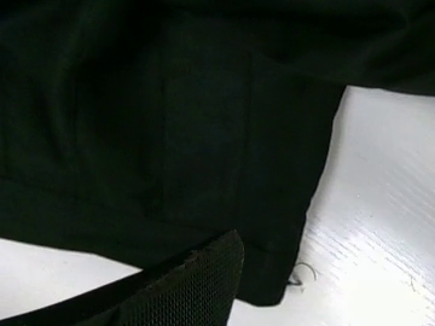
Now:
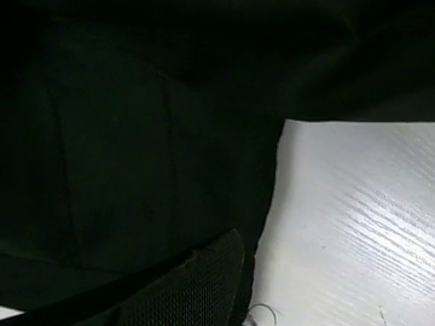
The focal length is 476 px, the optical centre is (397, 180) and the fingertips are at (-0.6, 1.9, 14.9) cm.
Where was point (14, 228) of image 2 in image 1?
[119, 182]
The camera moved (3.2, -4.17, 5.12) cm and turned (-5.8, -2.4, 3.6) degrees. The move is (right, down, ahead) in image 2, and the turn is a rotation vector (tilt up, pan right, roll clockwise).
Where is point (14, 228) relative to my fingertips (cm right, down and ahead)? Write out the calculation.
In image 1: (119, 182)
Lens distortion: small
Corrected for the turn = (119, 182) rotated by (5.8, 2.4, -3.6) degrees = (144, 151)
Disparity in x = 144 - 14 = 130 px
Pixels from centre = 144 - 397 = -253 px
Depth = (focal length × move right - pixels from centre × move ahead) / disparity = (476 × 3.2 - (-253) × 5.12) / 130 = (1523.2 - (-1295.36)) / 130 = 2818.56 / 130 = 21.7 cm
Right of the camera ≈ -17.7 cm
Down from the camera ≈ 2.2 cm
From the fingertips = (right, down, depth) - fingertips = (-17.7, 2.2, 21.7) - (-0.6, 1.9, 14.9) = (-17.1, 0.3, 6.8) cm
Between the fingers? no
